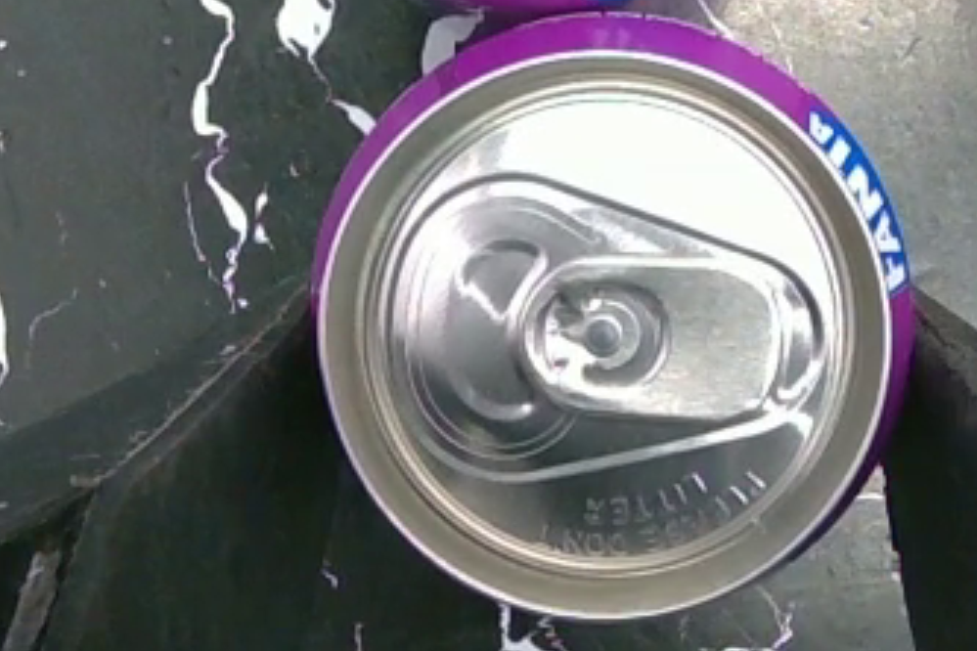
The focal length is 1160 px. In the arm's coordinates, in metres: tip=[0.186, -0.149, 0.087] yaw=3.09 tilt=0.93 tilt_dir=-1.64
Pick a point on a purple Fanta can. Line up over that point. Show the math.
Purple Fanta can: at (617, 303)
Going straight down, the gripper lands at: (610, 312)
Offset right in the image ≈ 0.001 m
Offset up in the image ≈ 0.004 m
Image right, in the arm's axes = (cos(yaw), sin(yaw)) = (cos(3.09), sin(3.09)) = (-0.999, 0.052)
Image up, in the arm's axes = (-sin(yaw), cos(yaw)) = (-0.052, -0.999)
Move = offset right · image right + offset up · image up = 0.001 · (-0.999, 0.052) + 0.004 · (-0.052, -0.999) = (-0.001, -0.004) m
Target = tip + move = (0.186, -0.149) + (-0.001, -0.004) = (0.185, -0.153) m
Length of the move = √((-0.001)² + (-0.004)²) = 0.004 m
Lined up before the move (within 0.02 m)? 0.004 < 0.02, so yes
